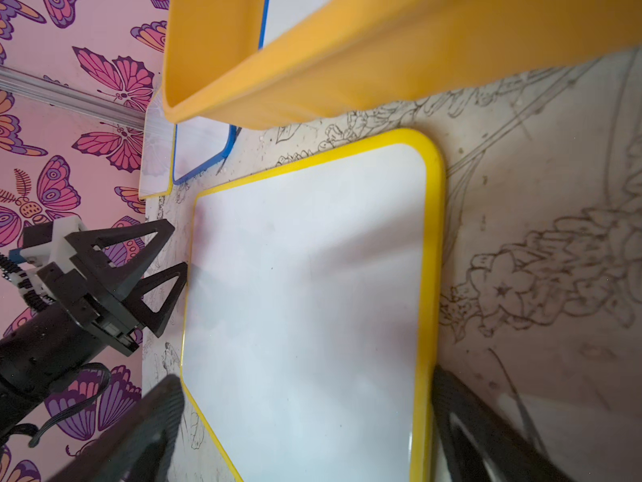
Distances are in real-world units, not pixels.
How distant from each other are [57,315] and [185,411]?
0.17 metres

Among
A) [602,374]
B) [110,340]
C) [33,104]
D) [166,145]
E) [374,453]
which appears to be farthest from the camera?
[33,104]

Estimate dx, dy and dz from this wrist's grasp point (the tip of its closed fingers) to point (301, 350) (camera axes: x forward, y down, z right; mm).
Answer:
(66, 12, -7)

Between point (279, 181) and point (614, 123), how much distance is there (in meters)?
0.16

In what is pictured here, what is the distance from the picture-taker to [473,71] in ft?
0.30

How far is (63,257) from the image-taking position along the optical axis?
0.682 ft

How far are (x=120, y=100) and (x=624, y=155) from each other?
2.856 feet

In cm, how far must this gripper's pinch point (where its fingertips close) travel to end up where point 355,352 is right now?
4.3

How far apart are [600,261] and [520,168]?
3.2cm

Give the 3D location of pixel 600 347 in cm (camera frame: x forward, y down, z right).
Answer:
(7.6, 2.6, 7.4)

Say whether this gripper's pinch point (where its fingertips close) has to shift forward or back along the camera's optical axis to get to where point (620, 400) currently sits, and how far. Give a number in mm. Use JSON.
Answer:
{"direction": "back", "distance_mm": 22}

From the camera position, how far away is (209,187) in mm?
300

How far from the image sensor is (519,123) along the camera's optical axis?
92 millimetres

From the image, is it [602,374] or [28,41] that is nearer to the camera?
[602,374]

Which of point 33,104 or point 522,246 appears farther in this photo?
point 33,104

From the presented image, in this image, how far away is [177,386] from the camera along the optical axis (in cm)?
9.1

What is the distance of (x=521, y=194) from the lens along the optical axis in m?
0.09

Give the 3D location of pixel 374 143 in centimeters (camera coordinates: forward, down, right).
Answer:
(13.2, -4.4, 2.5)

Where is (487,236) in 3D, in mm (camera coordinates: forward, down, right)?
(97, -1, 57)

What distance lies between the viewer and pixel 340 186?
0.15m

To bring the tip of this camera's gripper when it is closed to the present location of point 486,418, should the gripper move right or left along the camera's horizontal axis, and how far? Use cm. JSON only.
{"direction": "right", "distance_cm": 4.8}

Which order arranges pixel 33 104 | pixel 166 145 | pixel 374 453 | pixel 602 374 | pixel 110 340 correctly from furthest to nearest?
pixel 33 104 > pixel 166 145 > pixel 110 340 > pixel 374 453 > pixel 602 374

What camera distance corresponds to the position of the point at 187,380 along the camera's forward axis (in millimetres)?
308

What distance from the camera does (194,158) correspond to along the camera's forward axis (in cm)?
33.9

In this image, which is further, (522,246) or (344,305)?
(344,305)

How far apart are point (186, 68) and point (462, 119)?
0.596ft
